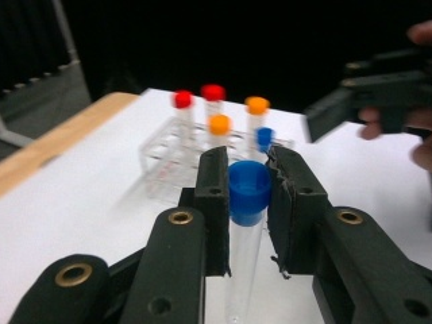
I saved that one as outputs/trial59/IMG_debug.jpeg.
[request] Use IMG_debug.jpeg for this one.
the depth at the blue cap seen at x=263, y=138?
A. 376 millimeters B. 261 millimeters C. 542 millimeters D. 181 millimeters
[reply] B
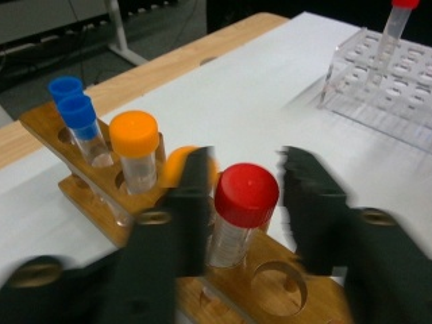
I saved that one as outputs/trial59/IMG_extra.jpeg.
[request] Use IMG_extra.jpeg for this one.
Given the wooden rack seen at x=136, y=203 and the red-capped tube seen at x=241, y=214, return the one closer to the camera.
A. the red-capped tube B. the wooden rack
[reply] A
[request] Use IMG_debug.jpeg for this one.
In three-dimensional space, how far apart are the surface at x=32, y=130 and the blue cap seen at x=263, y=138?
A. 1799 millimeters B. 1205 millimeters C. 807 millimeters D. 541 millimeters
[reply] A
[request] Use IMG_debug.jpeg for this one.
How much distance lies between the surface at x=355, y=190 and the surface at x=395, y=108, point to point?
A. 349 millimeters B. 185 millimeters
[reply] B
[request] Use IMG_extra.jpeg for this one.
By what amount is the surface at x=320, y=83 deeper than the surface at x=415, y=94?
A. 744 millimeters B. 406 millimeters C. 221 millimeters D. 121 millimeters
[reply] D
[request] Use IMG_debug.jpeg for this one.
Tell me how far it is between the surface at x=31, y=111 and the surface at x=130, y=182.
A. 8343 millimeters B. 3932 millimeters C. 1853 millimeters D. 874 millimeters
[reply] C
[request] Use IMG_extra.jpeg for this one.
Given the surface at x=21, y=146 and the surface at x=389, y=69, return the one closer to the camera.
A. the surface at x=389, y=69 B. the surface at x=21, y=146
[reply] A
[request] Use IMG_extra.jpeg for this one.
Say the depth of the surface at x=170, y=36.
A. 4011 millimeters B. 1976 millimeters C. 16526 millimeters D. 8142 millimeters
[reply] B
